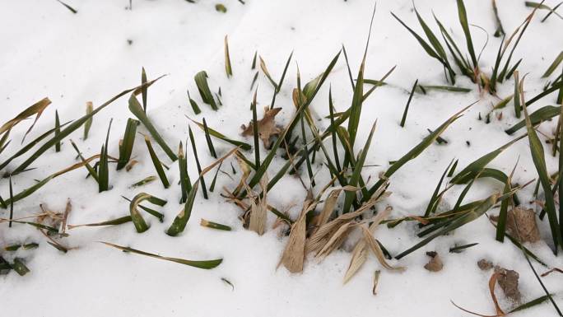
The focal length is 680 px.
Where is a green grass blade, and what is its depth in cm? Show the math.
Pixel: (290, 128)
Opposite edges: (237, 193), (339, 52)
Apparent size = sqrt((339 - 237)^2 + (193 - 52)^2) = 174 px
Actual size: about 13.3 cm
Depth = focal length * actual size / apparent size = 680 * 13.3 / 174 = 52.0 cm
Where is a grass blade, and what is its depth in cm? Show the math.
Pixel: (172, 259)
Opposite edges: (100, 241), (216, 266)
Apparent size = sqrt((216 - 100)^2 + (266 - 241)^2) = 119 px
Actual size: about 8.8 cm
Depth = focal length * actual size / apparent size = 680 * 8.8 / 119 = 50.3 cm
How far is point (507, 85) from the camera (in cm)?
58.2
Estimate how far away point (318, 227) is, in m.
0.52
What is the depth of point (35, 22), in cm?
65.6
